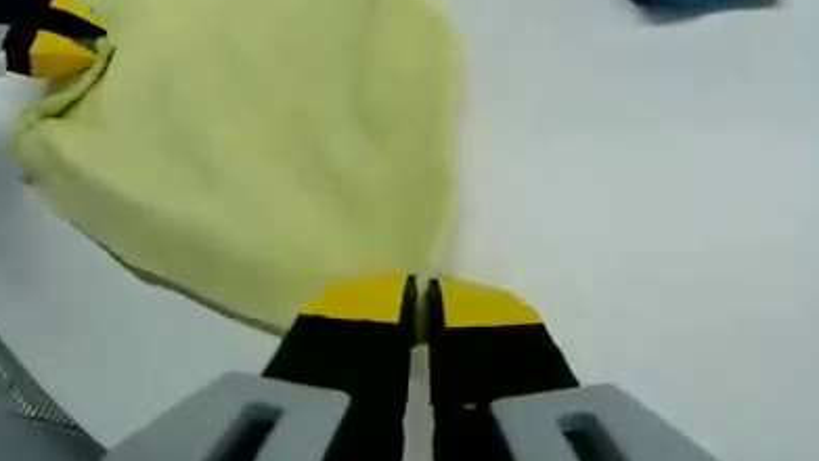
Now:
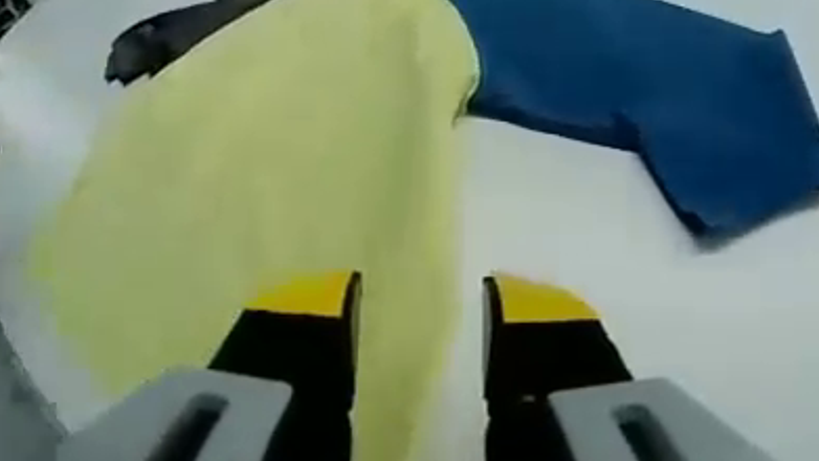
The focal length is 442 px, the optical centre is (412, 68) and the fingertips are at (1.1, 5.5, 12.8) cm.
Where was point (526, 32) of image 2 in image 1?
out of view
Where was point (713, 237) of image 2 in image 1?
[661, 13]
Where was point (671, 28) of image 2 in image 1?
out of view
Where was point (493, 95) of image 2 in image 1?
out of view
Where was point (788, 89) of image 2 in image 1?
out of view
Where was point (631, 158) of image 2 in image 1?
out of view
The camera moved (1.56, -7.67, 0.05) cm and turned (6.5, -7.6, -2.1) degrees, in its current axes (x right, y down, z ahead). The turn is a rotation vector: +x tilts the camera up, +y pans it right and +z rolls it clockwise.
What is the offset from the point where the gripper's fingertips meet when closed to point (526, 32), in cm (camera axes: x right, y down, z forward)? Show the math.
Same point in image 1: out of view, so can't triangulate
Depth ~ 28.3 cm
Right of the camera ~ 7.5 cm
Down from the camera ~ -2.4 cm
From the fingertips = (right, down, depth) - fingertips = (7.5, -2.4, 28.3) - (1.1, 5.5, 12.8) = (6.4, -7.9, 15.5) cm
Would closing now pinch that exact spot? no
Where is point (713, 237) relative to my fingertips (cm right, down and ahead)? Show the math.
Same point in image 1: (661, 13)
Lens distortion: too large to triangulate
Depth ~ 14.9 cm
Right of the camera ~ 13.0 cm
Down from the camera ~ 7.3 cm
From the fingertips = (right, down, depth) - fingertips = (13.0, 7.3, 14.9) - (1.1, 5.5, 12.8) = (11.9, 1.8, 2.1) cm
Would closing now pinch that exact spot? no
